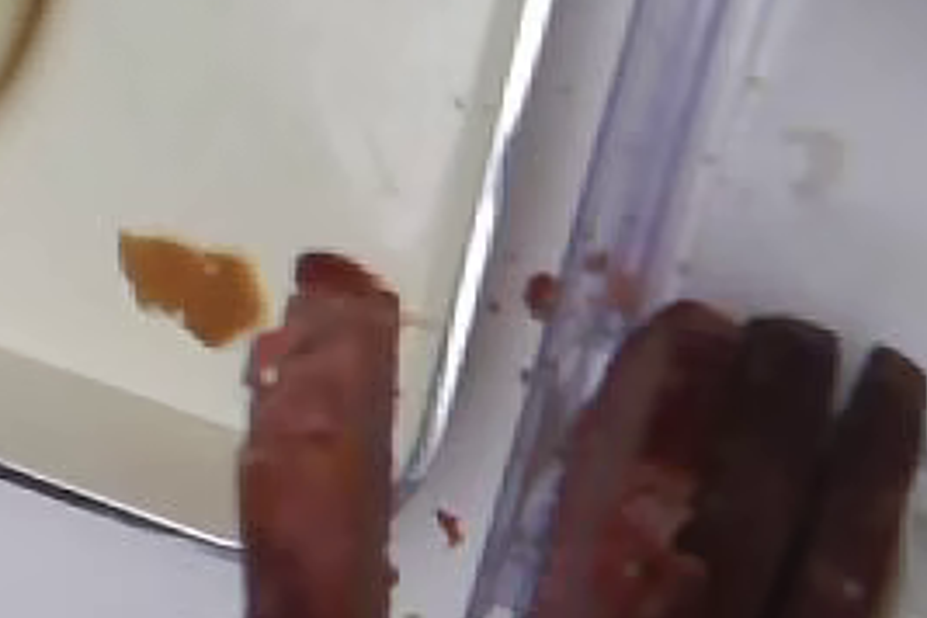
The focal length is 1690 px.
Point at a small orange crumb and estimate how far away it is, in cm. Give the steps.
Pixel: (192, 286)
Edge pixels: (185, 330), (201, 244)
Size in pixels = sqrt((201 - 185)^2 + (330 - 244)^2) = 87 px
Actual size ≈ 1.4 cm
Depth = focal length * actual size / size in pixels = 1690 * 1.4 / 87 = 27.2 cm
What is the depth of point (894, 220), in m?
0.235
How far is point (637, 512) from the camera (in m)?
0.197
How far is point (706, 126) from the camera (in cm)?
24.0
